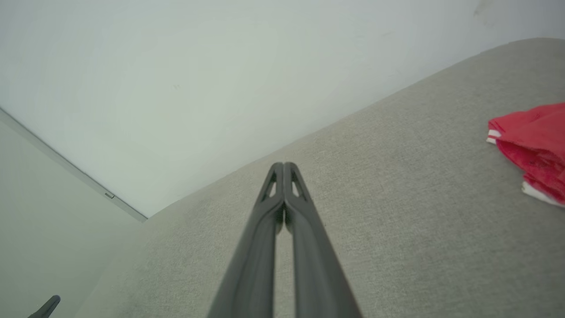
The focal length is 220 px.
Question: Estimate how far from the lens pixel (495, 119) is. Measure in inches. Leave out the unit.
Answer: 8.7

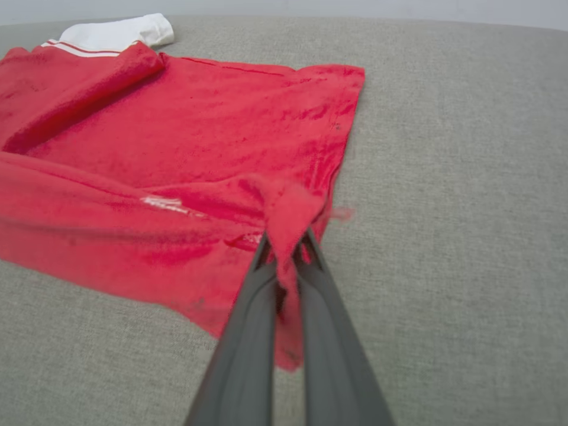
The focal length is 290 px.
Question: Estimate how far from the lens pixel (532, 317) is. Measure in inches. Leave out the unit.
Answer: 6.0

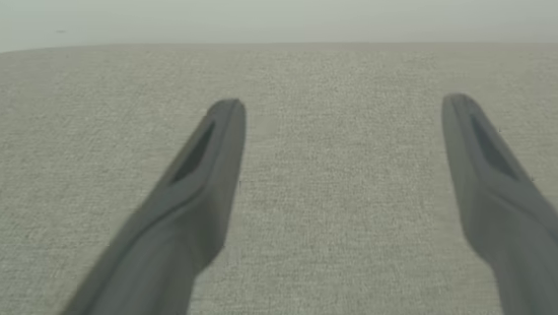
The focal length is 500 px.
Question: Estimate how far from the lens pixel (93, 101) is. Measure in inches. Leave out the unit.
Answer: 15.8

